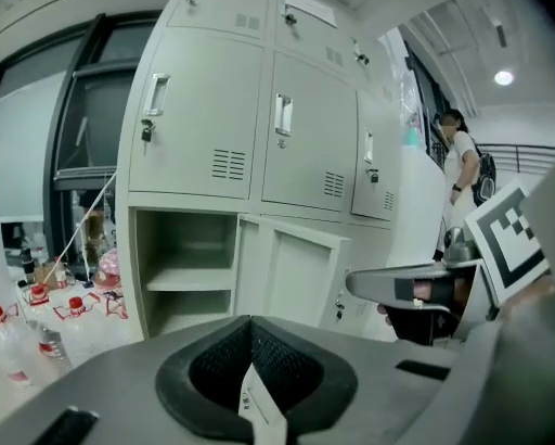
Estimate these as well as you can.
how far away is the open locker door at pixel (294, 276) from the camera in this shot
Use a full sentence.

The open locker door at pixel (294, 276) has a depth from the camera of 20.7 centimetres.

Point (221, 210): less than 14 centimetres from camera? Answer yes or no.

No.

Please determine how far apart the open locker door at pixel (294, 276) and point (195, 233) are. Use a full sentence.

Measured in 3D, the distance from the open locker door at pixel (294, 276) to point (195, 233) is 62.1 centimetres.

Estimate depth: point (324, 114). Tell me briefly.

From the lens, point (324, 114) is about 41.5 centimetres away.

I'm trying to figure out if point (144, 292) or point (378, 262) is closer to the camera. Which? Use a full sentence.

Looking at point (144, 292) and point (378, 262), what sits nearer the lens is point (144, 292).

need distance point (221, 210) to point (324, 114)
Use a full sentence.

Measured in 3D, the distance from point (221, 210) to point (324, 114) is 37.8 centimetres.

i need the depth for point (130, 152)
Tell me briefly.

The depth at point (130, 152) is 23.9 centimetres.

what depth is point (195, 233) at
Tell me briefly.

Point (195, 233) has a depth from the camera of 68.5 centimetres.

